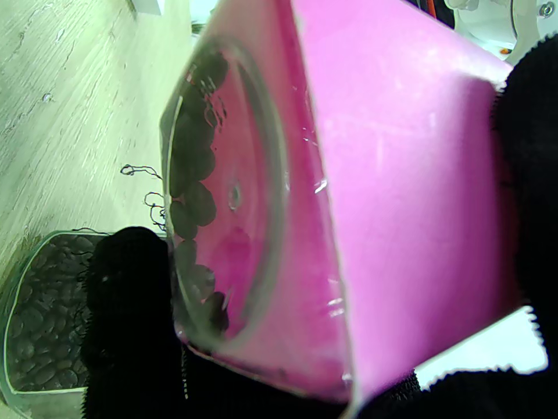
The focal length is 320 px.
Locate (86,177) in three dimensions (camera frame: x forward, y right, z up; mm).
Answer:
(276, -159, 26)

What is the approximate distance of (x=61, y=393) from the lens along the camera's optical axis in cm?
17.3

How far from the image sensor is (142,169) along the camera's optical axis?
44.7cm

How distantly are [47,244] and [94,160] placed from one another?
0.115 meters

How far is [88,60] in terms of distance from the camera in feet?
0.872

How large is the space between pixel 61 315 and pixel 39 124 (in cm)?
11.7

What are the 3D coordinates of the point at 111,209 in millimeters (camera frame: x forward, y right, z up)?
(334, -169, 0)

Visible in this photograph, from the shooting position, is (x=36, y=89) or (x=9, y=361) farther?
(x=36, y=89)

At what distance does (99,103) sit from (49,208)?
0.118m

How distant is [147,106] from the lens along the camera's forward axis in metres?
0.454

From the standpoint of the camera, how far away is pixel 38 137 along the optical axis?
20.5 centimetres

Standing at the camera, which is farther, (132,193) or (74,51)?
(132,193)

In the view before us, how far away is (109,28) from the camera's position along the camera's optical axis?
0.306 metres

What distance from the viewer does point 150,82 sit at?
46.2 centimetres

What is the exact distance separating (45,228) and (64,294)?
0.063 metres

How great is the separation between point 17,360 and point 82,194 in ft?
0.453

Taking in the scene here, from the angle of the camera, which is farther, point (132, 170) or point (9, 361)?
point (132, 170)

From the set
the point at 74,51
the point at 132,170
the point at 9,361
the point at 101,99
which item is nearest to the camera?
the point at 9,361

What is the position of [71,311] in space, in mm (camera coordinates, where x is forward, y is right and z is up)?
(176, -110, -54)

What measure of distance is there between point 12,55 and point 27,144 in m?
0.047

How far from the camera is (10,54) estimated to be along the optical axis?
17.5 centimetres

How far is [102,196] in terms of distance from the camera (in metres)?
0.312

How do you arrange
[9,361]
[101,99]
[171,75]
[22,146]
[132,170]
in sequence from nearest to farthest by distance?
[9,361] → [22,146] → [101,99] → [132,170] → [171,75]
